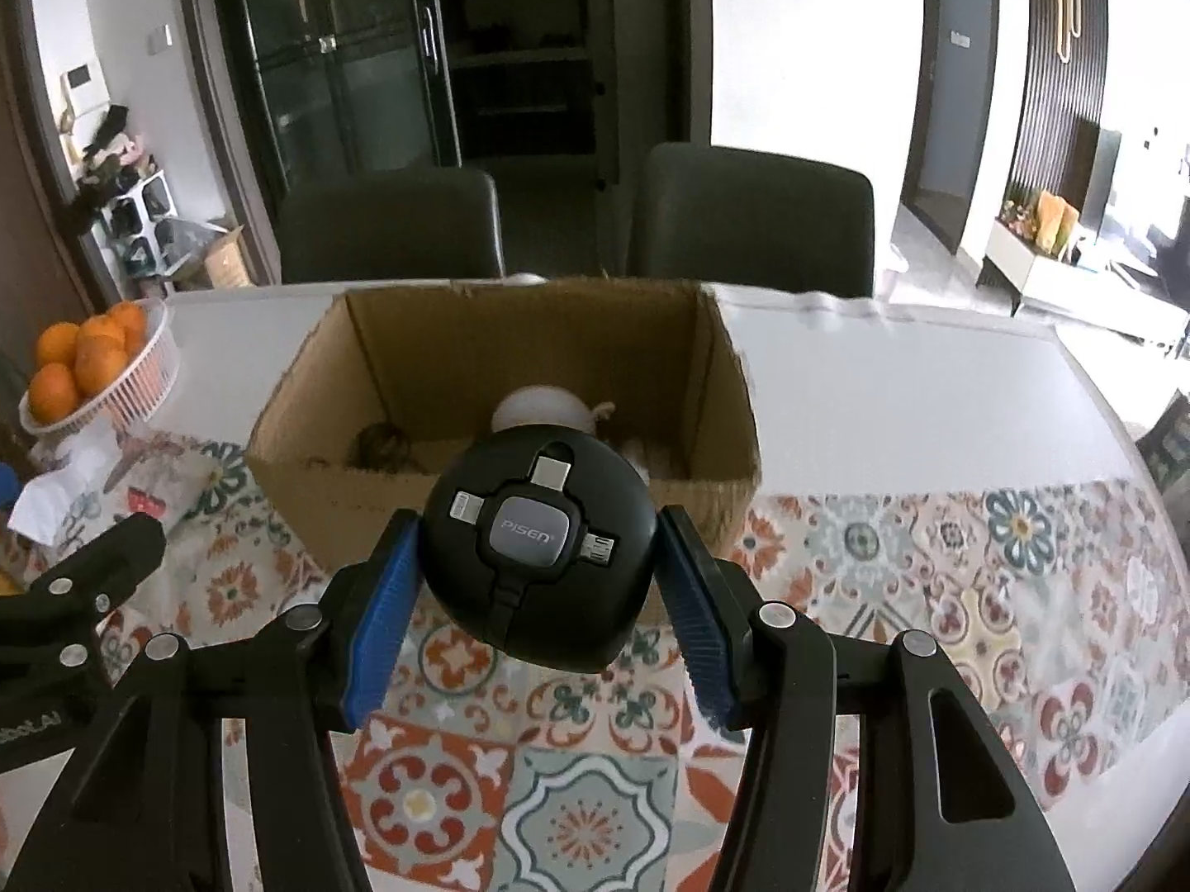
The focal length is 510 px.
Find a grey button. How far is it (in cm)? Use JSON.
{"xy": [531, 532], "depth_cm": 10.0}
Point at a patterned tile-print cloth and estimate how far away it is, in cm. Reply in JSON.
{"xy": [495, 771], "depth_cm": 22.2}
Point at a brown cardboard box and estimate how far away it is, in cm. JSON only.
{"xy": [426, 360], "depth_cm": 34.3}
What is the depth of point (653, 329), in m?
0.306
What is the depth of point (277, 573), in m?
0.324
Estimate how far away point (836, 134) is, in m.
1.064
